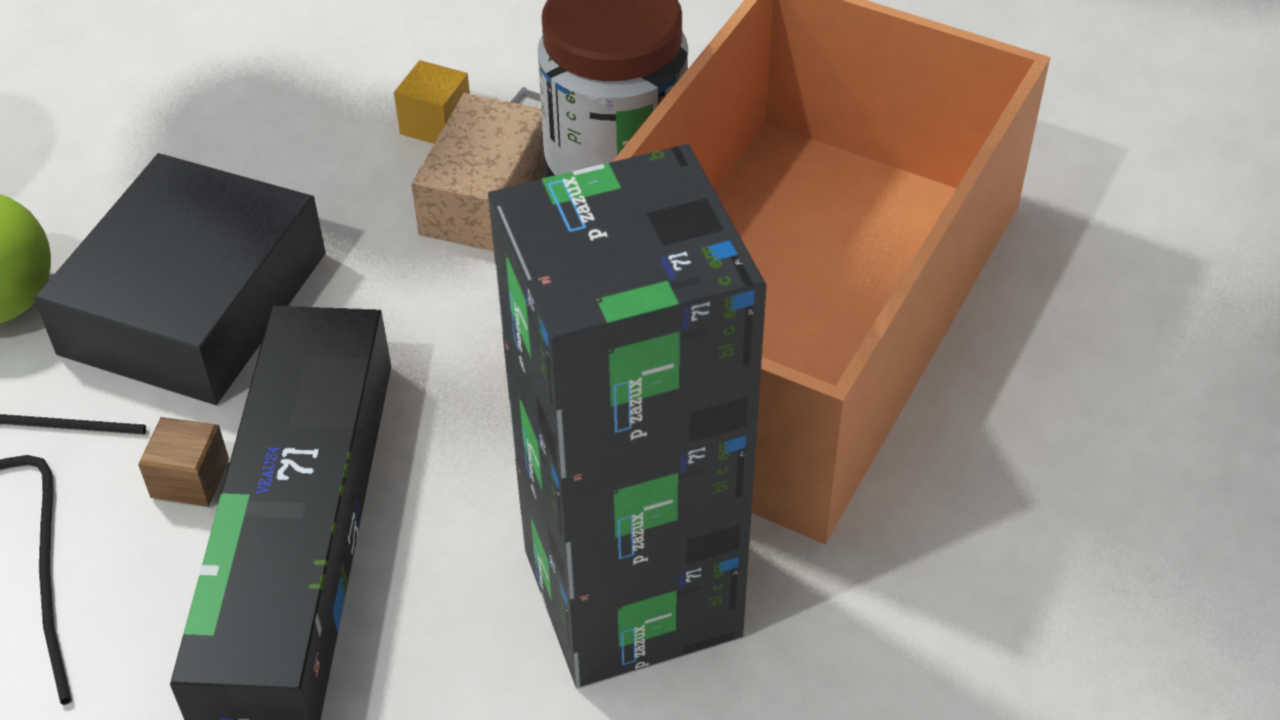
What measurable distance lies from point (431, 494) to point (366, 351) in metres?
0.064

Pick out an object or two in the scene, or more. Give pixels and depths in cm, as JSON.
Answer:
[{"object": "block", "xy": [184, 461], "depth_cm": 67.9}, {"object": "box", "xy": [182, 277], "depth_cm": 72.9}]

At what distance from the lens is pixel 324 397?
68.4 cm

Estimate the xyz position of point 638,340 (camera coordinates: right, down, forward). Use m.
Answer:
(0.000, -0.006, 0.506)

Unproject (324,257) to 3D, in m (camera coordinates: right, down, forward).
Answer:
(-0.144, -0.047, 0.789)

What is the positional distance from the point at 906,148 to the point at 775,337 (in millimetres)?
126

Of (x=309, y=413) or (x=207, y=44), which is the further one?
(x=207, y=44)

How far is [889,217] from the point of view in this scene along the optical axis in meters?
0.798

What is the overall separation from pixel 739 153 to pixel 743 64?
5.4cm

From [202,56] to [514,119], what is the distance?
0.192 metres

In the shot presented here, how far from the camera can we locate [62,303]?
28.32 inches

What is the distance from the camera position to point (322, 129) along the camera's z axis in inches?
33.35

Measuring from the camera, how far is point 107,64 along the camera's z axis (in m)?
0.882

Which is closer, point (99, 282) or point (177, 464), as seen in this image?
point (177, 464)

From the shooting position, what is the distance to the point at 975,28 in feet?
2.936

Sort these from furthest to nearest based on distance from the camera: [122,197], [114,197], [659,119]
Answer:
[114,197] > [122,197] > [659,119]

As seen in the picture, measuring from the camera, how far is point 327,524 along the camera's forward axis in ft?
2.109

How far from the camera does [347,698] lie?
63.7cm
